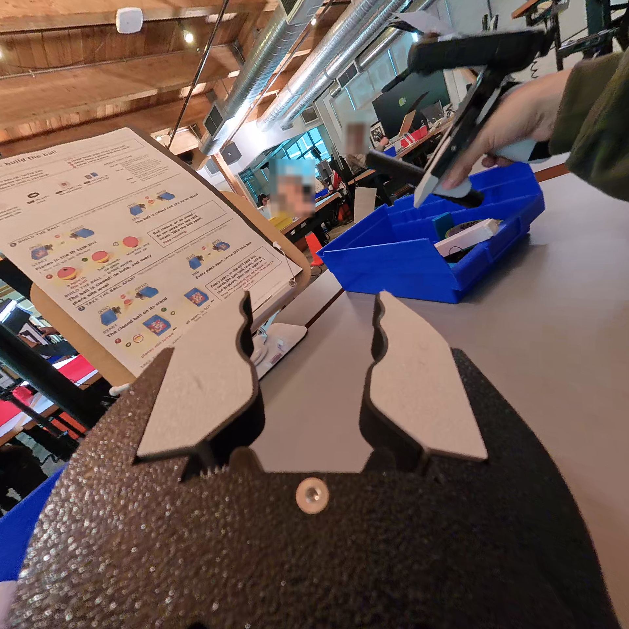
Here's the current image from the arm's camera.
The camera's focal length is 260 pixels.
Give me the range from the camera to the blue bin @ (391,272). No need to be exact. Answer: It's roughly 39 cm from the lens.
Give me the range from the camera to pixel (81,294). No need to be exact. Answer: It's roughly 33 cm from the lens.
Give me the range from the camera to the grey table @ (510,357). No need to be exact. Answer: It's roughly 24 cm from the lens.
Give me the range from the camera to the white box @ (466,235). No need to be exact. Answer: It's roughly 34 cm from the lens.
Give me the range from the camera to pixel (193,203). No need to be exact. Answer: It's roughly 45 cm from the lens.
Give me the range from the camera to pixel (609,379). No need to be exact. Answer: It's roughly 19 cm from the lens.
